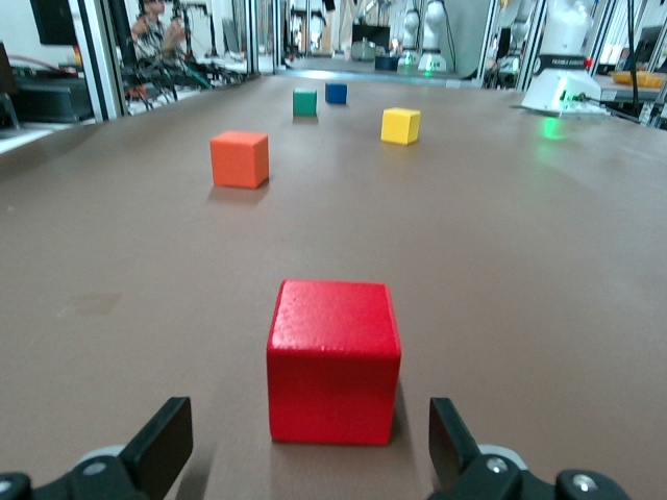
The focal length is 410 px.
Find a red block and give the pixel. Answer "missing" if you can't see it.
Answer:
(334, 358)
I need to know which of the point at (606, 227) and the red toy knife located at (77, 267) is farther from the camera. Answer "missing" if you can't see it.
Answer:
missing
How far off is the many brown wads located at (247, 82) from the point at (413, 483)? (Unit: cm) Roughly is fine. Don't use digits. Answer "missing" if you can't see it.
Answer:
missing
From the camera's point of view, is the blue block located at (336, 93) more than 50 centimetres away? Answer "missing" if you can't see it.
Answer:
yes
Which is the more faraway one, the point at (118, 450) or the point at (622, 300)?
Answer:
the point at (622, 300)
Does the point at (87, 251) sit beyond the 20 centimetres mark from the camera?
Answer:
yes
